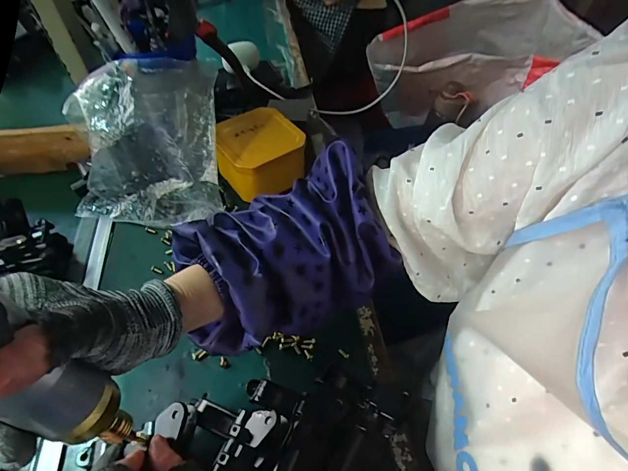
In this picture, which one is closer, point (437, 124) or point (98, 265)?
point (98, 265)

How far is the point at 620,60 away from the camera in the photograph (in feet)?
0.59

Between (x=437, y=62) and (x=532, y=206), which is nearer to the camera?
(x=532, y=206)

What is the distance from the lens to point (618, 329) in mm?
183

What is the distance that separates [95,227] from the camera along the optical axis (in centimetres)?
45.1

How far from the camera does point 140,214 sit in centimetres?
45.2

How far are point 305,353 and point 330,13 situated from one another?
38.14 inches

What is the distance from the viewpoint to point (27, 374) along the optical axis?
14.5 cm

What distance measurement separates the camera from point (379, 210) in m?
0.29

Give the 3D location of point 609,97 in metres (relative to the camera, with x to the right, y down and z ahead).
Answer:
(0.143, -0.067, 0.180)

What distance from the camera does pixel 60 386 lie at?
0.599ft

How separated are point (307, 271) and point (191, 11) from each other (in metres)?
0.35

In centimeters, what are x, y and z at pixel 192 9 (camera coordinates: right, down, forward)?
(-13.8, -25.6, 42.1)

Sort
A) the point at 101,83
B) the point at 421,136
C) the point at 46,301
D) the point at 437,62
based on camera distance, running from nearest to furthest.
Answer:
the point at 46,301
the point at 101,83
the point at 437,62
the point at 421,136

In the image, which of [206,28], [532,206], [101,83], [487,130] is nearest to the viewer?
[532,206]

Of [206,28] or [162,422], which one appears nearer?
[162,422]

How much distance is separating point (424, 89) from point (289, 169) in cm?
61.3

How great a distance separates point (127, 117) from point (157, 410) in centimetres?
28.3

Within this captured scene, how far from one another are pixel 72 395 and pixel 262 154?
31.9 centimetres

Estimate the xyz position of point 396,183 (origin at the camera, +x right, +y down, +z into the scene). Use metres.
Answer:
(0.060, -0.038, 0.272)

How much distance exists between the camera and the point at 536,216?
21.5 cm

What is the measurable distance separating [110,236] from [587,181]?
462mm

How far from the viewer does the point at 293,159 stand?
456 millimetres
